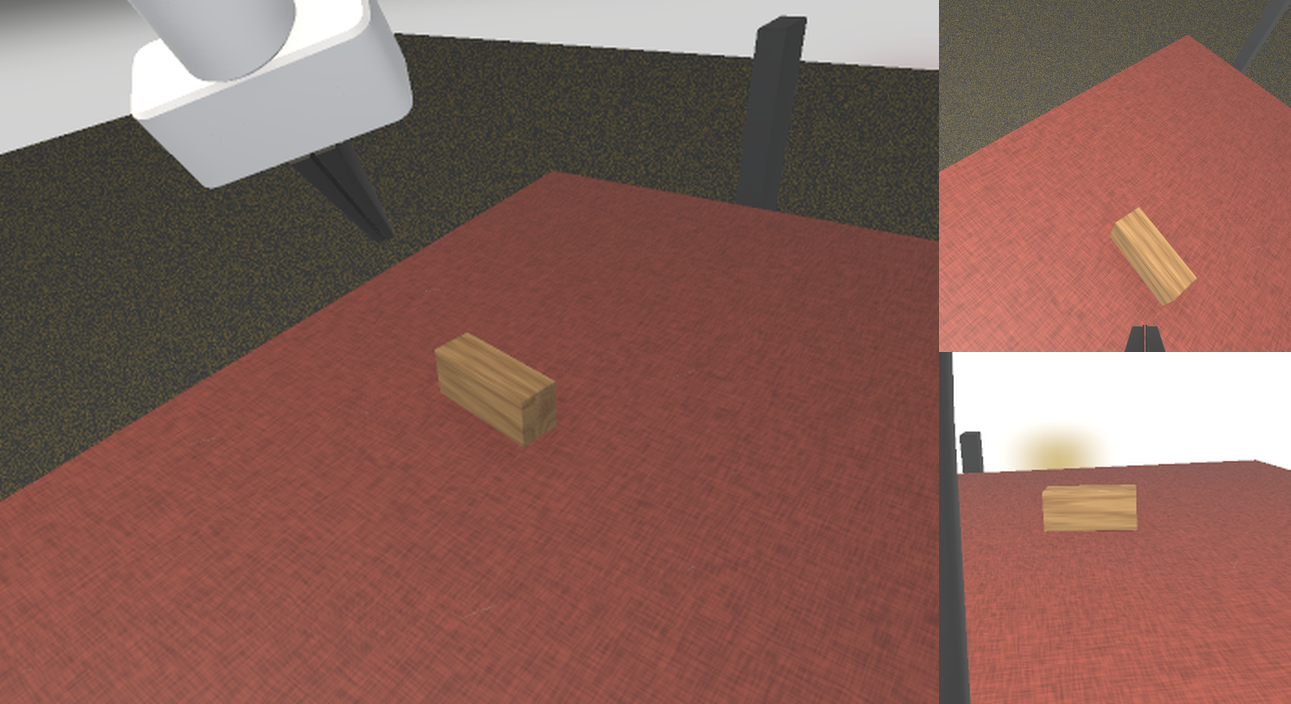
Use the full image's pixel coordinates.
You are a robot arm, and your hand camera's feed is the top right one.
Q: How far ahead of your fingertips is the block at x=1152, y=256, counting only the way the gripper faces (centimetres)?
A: 19.2
